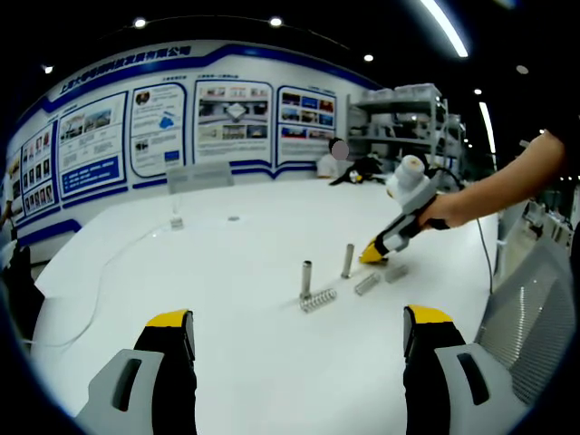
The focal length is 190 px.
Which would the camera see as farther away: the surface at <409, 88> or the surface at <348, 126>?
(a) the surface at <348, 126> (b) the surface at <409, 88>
a
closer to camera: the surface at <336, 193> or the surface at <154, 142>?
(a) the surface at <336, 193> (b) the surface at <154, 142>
a
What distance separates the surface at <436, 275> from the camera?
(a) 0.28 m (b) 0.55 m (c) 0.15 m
a
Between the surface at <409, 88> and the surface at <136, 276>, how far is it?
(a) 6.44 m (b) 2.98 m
b
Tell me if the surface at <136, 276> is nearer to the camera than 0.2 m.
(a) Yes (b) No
b
